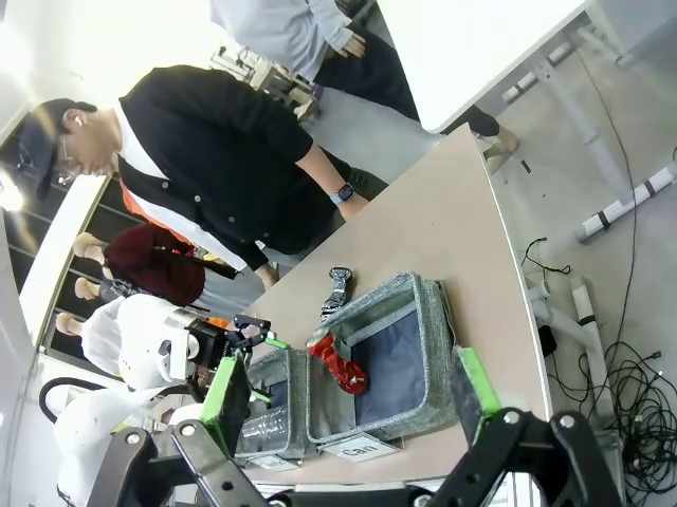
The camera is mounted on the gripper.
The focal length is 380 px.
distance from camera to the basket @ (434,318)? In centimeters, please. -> 51.3
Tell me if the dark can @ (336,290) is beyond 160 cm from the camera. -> No.
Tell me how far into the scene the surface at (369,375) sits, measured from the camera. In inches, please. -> 26.0
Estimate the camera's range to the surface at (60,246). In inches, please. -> 218.7
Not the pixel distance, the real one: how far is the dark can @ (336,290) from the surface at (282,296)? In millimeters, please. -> 346
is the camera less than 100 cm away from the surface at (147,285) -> No.
